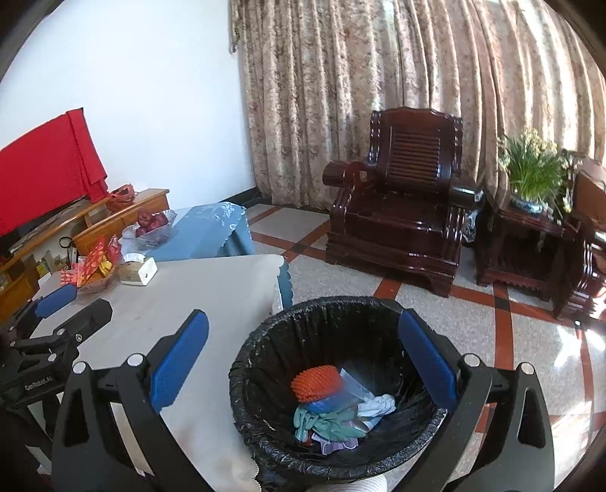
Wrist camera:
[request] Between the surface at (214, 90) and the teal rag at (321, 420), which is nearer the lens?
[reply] the teal rag at (321, 420)
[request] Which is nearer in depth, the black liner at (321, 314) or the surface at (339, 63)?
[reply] the black liner at (321, 314)
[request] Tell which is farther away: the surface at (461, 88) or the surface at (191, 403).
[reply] the surface at (461, 88)
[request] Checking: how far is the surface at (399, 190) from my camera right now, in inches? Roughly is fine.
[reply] 61 inches
